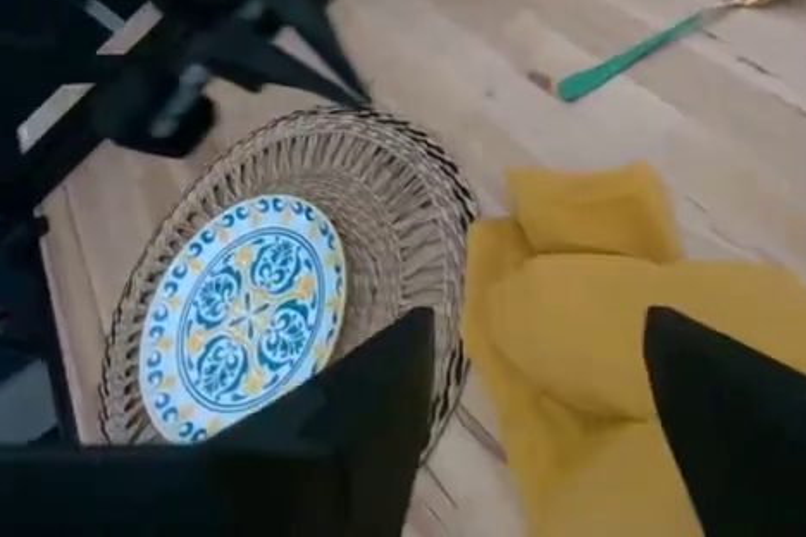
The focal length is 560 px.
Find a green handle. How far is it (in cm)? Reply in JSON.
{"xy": [582, 81], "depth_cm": 42.0}
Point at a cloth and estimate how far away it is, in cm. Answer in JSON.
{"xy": [576, 262], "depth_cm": 35.5}
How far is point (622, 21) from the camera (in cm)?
42.8
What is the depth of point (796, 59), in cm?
35.9
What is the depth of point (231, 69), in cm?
27.9
